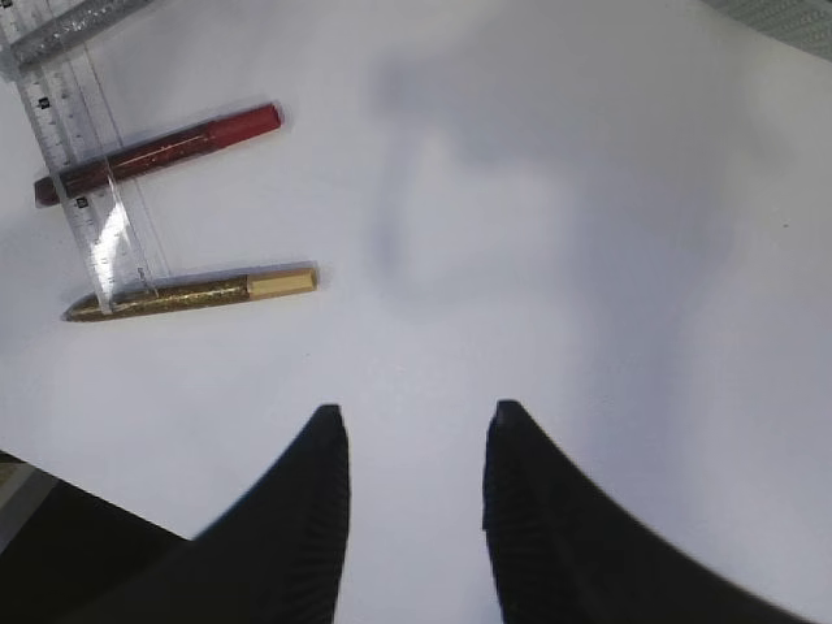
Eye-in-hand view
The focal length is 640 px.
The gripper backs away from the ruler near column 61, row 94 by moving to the right.
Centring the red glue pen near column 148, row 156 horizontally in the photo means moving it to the right.
